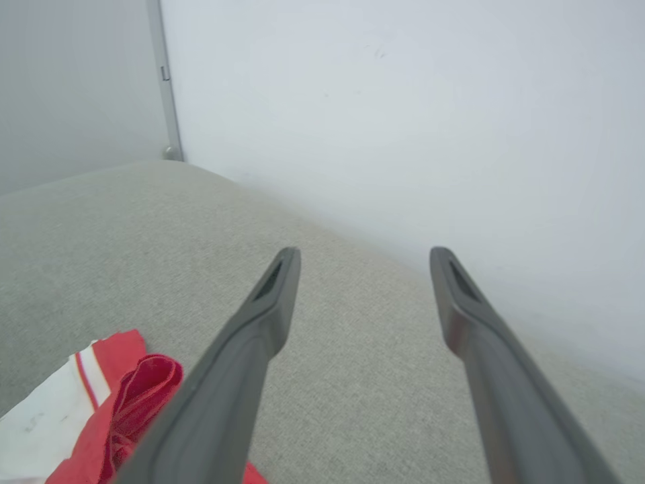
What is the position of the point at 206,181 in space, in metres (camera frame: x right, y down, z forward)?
(-0.217, -0.116, 0.647)

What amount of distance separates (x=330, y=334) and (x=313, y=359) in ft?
0.118

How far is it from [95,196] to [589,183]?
0.738m

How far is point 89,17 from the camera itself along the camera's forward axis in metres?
0.783

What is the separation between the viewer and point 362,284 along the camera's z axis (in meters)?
0.422

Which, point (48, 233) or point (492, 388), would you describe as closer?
point (492, 388)

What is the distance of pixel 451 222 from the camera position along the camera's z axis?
575 mm

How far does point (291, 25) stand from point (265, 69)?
0.118 meters

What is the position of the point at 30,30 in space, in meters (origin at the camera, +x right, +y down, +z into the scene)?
(-0.621, -0.449, 0.724)

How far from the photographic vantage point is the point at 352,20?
55.7 centimetres

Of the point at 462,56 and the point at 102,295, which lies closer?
the point at 102,295

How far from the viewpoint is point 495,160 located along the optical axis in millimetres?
487

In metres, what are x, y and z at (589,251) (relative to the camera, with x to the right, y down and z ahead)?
(0.401, 0.015, 0.447)

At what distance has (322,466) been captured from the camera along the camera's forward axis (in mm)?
244

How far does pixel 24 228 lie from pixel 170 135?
684mm

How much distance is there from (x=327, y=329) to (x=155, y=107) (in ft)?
3.067

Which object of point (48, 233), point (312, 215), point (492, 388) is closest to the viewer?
point (492, 388)

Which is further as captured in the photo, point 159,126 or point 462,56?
point 159,126

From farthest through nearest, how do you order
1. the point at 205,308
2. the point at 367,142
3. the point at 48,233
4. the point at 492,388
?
the point at 367,142, the point at 48,233, the point at 205,308, the point at 492,388

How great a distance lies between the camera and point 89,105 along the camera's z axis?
2.857 ft

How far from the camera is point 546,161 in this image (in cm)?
44.2

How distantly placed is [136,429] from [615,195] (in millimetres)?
581

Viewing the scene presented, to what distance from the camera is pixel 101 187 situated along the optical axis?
1.881 ft
